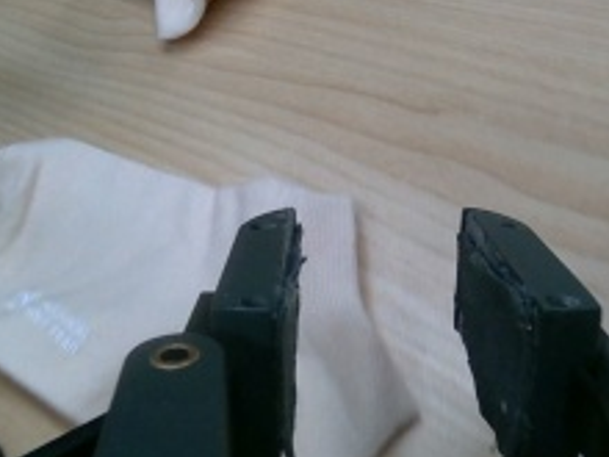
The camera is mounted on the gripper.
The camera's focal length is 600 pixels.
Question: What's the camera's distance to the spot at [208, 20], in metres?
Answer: Depth: 0.249 metres.

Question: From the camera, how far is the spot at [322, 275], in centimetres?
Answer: 16.7 centimetres, roughly.

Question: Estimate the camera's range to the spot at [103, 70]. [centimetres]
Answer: The camera is 25.1 centimetres from the spot at [103, 70].

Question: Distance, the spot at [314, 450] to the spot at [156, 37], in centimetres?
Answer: Roughly 18.4 centimetres.

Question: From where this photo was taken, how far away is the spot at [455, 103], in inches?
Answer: 7.4 inches from the camera.

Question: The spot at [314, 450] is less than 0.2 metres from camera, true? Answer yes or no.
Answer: yes

